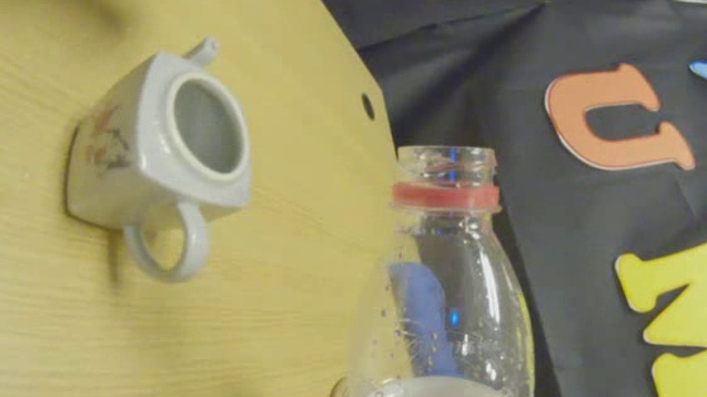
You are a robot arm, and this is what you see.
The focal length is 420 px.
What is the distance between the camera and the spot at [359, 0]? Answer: 1016 millimeters
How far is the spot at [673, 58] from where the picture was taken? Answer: 860 millimeters
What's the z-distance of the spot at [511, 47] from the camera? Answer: 1009 millimeters
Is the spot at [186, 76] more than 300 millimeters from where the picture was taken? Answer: no
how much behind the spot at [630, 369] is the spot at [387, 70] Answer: 613 millimeters
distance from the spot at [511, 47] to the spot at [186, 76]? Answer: 1079 millimeters
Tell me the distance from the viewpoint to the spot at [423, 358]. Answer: 100 millimeters
